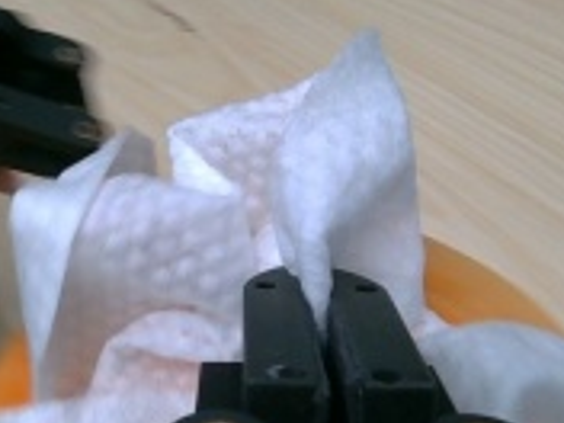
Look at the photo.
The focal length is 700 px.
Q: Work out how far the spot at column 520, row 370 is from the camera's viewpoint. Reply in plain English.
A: The spot at column 520, row 370 has a depth from the camera of 0.097m.
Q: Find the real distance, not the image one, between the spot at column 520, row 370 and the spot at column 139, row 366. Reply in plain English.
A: The vector from the spot at column 520, row 370 to the spot at column 139, row 366 has a length of 0.056m.
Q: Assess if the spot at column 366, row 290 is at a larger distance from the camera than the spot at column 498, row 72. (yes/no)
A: no
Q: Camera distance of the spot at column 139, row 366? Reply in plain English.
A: The distance from the camera to the spot at column 139, row 366 comes out to 0.106m.
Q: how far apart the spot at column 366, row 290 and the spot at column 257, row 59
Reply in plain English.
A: A string stretched from the spot at column 366, row 290 to the spot at column 257, row 59 would measure 0.262m.
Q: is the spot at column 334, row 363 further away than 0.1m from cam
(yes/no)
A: no
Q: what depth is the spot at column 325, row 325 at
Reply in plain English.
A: The spot at column 325, row 325 lies at roughly 0.095m from the camera.
